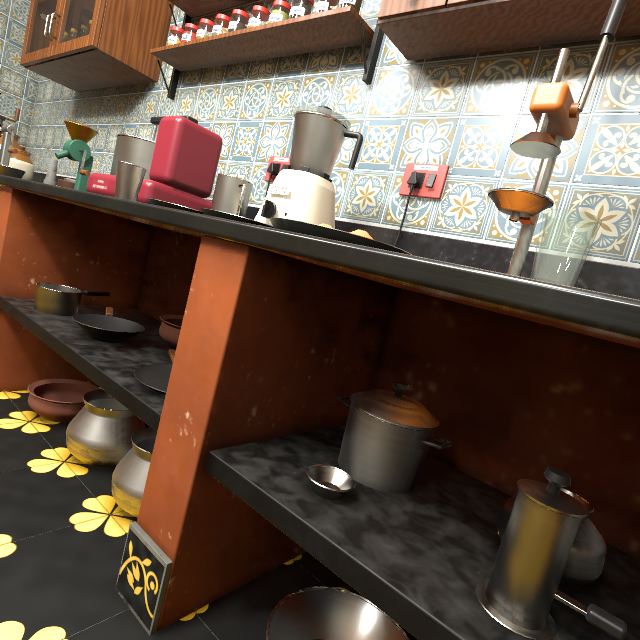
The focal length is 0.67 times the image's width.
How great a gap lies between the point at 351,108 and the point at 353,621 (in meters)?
1.351

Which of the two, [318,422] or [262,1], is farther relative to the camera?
[262,1]

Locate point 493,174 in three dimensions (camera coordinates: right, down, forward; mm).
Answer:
(421, -353, 1063)

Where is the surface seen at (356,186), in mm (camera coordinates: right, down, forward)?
(109, -399, 1309)

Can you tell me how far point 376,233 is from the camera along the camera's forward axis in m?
1.230

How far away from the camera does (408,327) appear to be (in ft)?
3.767

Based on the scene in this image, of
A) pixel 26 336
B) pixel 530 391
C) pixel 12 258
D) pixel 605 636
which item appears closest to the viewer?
pixel 605 636

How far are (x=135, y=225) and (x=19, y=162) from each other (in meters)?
1.368

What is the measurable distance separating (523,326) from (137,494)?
39.58 inches

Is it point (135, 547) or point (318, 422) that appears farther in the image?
point (318, 422)

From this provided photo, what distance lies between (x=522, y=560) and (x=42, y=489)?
1.164 meters

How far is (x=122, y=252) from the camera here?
73.11 inches

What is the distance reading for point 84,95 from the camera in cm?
253.5

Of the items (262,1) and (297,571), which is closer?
(297,571)

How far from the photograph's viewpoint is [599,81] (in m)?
0.940

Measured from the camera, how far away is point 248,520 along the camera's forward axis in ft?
3.121

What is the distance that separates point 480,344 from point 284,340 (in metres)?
0.473

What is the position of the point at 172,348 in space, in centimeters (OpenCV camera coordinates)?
(-47.7, 9.2, 141.6)

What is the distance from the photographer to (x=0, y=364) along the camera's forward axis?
1623 mm

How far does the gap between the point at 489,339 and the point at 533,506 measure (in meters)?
0.524

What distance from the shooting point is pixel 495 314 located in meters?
1.016

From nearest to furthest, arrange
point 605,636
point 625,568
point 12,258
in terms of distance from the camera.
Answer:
1. point 605,636
2. point 625,568
3. point 12,258

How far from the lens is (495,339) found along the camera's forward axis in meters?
1.012
